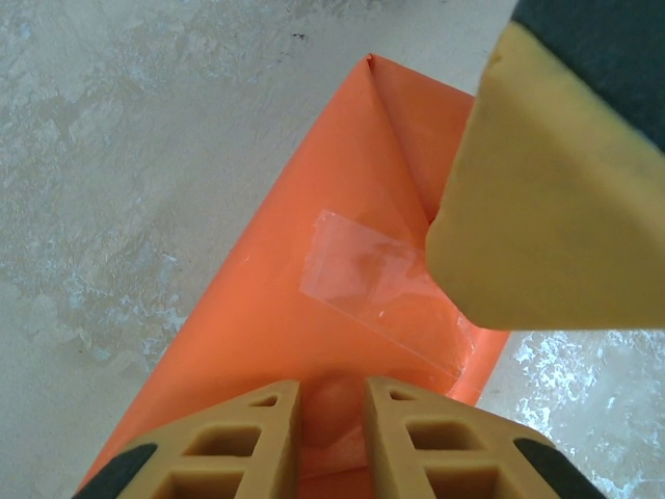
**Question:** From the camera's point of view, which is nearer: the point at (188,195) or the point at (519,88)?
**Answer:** The point at (519,88).

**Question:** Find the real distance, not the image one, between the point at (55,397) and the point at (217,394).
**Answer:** 0.214 metres.

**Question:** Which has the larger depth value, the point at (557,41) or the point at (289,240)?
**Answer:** The point at (289,240).

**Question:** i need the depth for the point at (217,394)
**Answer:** 0.089 metres.

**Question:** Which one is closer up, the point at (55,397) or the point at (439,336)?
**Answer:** The point at (439,336).

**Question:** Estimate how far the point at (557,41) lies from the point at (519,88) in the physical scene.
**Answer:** 0.005 metres.

